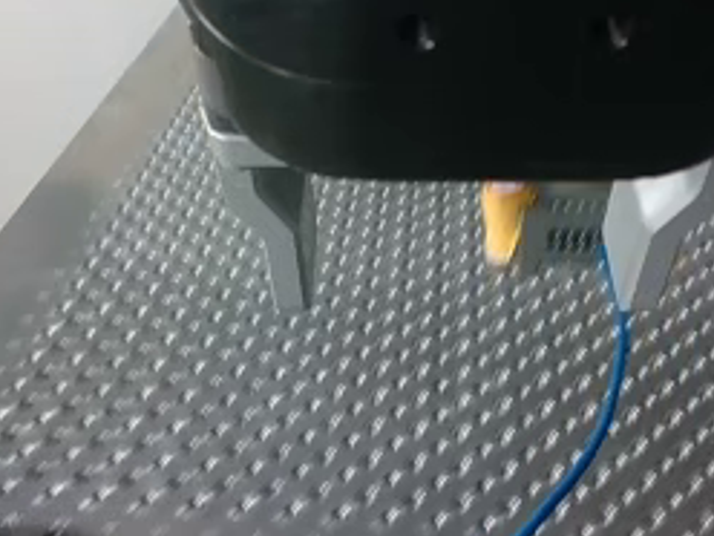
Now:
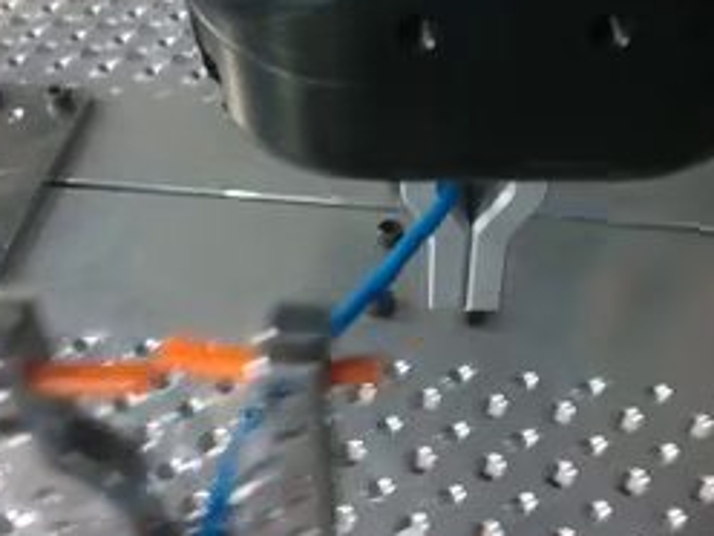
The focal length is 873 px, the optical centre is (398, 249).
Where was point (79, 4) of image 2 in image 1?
[71, 414]
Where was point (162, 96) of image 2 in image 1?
[158, 534]
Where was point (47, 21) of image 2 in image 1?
[38, 437]
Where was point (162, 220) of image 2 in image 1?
out of view
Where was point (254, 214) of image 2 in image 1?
out of view
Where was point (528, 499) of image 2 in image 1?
out of view
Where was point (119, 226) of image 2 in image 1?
out of view
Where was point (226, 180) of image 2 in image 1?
out of view
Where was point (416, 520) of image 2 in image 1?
out of view
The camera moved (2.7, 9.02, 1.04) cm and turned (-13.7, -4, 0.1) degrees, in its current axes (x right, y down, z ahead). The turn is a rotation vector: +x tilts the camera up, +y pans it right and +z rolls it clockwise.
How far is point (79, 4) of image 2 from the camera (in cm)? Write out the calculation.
Match in image 1: (71, 414)
Lens distortion: small
With the camera's turn undone = (71, 414) rotated by (13.7, 4, -0.1) degrees = (144, 202)
Parallax in y = 202 − 4 = 198 px
Pixels from centre = 202 − 249 = -47 px
Depth = (focal length × move down − pixels from centre × move ahead) / parallax = (873 × 9.02 − (-47) × 1.04) / 198 = (7874.46 − (-48.88)) / 198 = 7923.34 / 198 = 40.0 cm
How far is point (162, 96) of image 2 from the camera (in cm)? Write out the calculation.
Match in image 1: (158, 534)
Lens distortion: small
With the camera's turn undone = (158, 534) rotated by (13.7, 4, -0.1) degrees = (232, 313)
Parallax in y = 313 − 96 = 217 px
Pixels from centre = 313 − 249 = 64 px
Depth = (focal length × move down − pixels from centre × move ahead) / parallax = (873 × 9.02 − 64 × 1.04) / 217 = (7874.46 − 66.56) / 217 = 7807.9 / 217 = 36.0 cm
